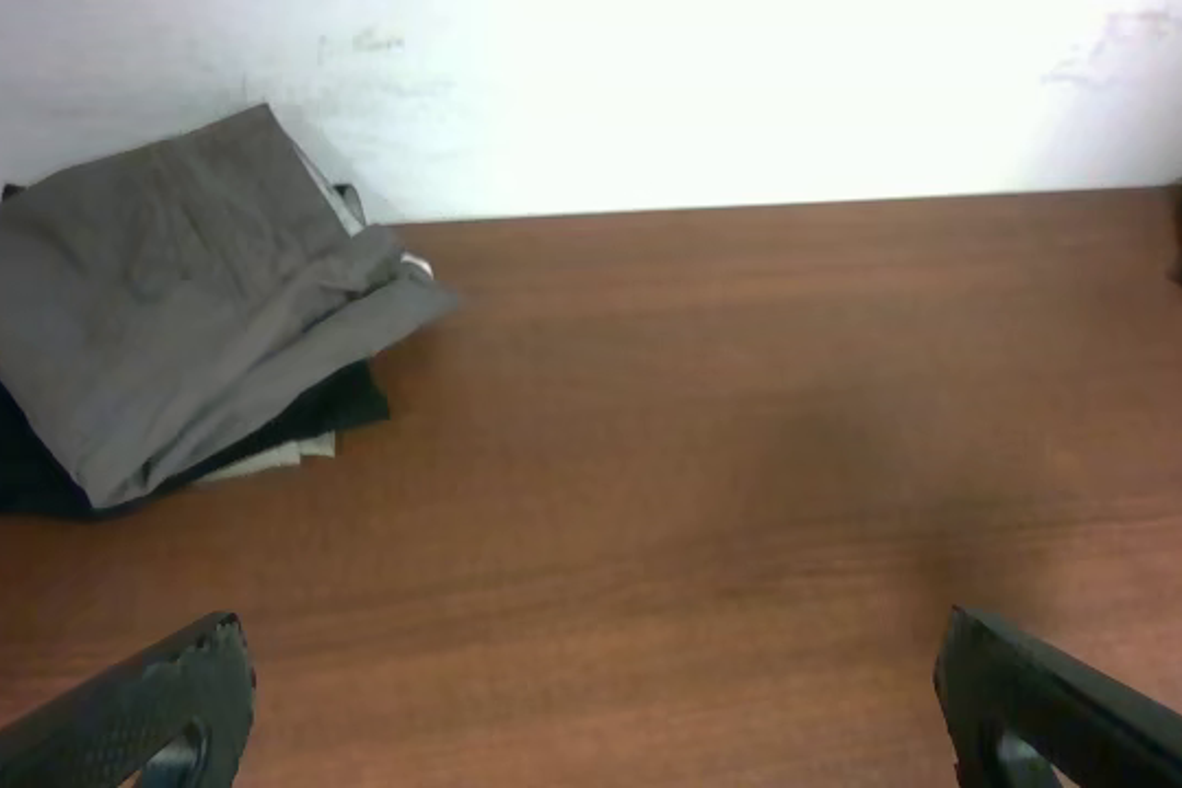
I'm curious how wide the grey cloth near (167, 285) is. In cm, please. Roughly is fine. 25 centimetres
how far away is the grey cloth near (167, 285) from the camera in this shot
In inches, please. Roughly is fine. 20 inches
